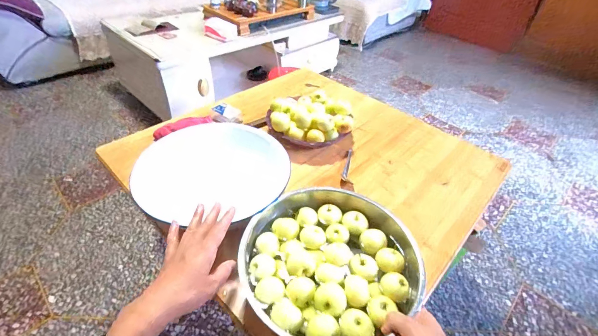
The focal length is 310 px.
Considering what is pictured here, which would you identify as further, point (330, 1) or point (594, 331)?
point (330, 1)

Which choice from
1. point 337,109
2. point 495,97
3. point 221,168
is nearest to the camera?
point 221,168

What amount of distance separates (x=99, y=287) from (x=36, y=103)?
59.24 inches

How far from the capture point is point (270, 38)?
1.835 meters

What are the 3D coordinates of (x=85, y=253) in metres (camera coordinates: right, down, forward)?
(-0.800, 0.321, 1.146)

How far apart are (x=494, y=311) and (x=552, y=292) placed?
28.9 cm

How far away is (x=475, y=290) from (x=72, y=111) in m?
2.290

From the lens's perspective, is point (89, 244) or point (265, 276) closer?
point (265, 276)

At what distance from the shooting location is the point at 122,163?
0.771 meters

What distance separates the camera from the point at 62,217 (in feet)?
4.150

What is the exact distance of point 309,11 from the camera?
6.472ft

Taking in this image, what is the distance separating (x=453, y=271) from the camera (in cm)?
119.1

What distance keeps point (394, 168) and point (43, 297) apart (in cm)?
120.7

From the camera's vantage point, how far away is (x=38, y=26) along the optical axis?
74.26 inches

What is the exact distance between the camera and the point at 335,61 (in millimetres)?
2462

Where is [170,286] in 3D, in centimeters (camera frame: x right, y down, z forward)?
(-15.3, 14.2, 36.5)

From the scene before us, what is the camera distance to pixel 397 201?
704 millimetres

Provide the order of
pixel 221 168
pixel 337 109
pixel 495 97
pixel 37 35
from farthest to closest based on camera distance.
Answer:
pixel 495 97 > pixel 37 35 > pixel 337 109 > pixel 221 168

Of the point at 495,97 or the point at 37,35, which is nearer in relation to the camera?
the point at 37,35

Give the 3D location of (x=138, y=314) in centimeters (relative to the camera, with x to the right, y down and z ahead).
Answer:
(-17.8, 16.3, 33.9)

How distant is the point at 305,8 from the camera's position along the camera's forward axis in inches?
76.66

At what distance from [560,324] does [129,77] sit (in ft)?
8.200

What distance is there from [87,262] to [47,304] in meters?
0.162
